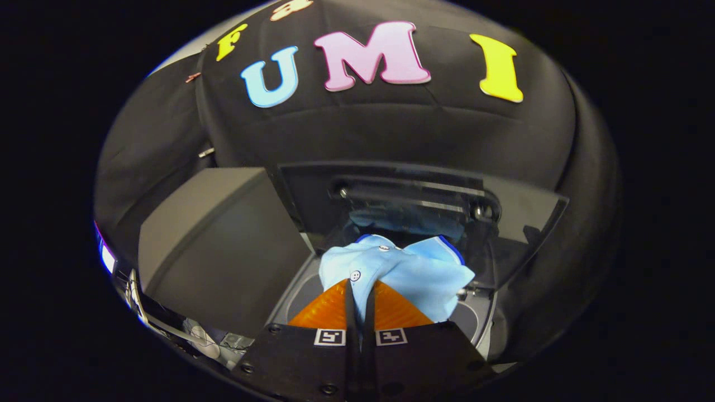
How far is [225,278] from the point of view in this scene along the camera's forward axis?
0.710 feet

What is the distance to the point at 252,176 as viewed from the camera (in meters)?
0.26

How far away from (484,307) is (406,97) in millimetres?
677

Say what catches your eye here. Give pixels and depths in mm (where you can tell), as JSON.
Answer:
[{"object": "light blue shirt", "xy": [402, 274], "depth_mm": 140}, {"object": "clear lid", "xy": [503, 218]}, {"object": "dark box", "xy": [218, 245], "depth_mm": 209}]

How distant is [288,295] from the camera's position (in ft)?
1.08

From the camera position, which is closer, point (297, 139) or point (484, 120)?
point (484, 120)

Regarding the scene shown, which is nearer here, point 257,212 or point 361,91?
point 257,212

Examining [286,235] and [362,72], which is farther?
[362,72]

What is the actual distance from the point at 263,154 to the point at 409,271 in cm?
97.1

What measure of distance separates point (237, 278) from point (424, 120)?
0.69 metres

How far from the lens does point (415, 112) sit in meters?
0.51

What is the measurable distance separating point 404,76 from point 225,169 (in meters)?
0.59

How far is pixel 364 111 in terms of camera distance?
0.56 meters

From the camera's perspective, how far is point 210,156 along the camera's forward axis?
819 mm

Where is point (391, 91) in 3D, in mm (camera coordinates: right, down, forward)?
(96, -442, 477)

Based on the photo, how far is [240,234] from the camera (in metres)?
0.25

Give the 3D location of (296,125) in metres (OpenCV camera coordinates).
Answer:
(-0.281, -0.407, 0.675)

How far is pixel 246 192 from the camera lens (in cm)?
25.5
